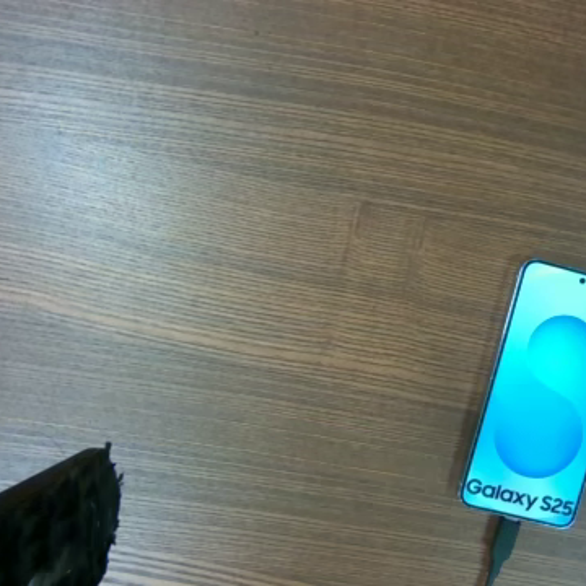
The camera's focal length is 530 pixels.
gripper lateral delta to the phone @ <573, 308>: Right by 11.3 cm
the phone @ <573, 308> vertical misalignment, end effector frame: Down by 6.5 cm
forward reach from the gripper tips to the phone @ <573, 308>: 19.3 cm
